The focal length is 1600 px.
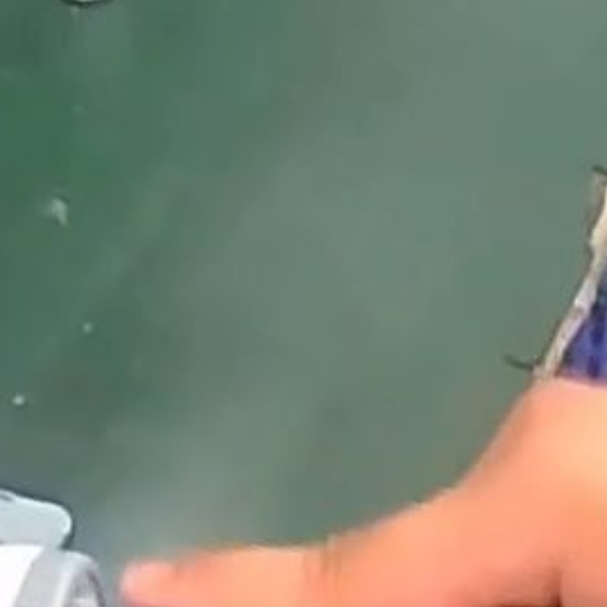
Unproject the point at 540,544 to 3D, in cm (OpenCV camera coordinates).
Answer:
(4.3, 4.3, 29.5)

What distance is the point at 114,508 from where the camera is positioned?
42.5 cm

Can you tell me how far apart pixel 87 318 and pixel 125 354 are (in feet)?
0.069

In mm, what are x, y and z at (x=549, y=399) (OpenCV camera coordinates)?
(49, 19, 327)

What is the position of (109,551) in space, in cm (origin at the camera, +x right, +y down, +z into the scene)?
(-5.1, 6.5, 42.1)

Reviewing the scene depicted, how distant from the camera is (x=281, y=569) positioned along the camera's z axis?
0.321 meters

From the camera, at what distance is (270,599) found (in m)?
0.318

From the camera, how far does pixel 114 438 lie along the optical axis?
443 millimetres

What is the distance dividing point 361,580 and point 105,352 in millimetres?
182

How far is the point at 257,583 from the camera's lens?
0.321m

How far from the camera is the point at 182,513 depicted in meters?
0.422

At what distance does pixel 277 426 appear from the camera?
45.5 centimetres

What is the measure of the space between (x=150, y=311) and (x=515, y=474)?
0.202m

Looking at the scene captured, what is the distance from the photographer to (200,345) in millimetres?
475

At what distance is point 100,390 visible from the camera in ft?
1.514

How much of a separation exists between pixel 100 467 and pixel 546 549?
0.173m
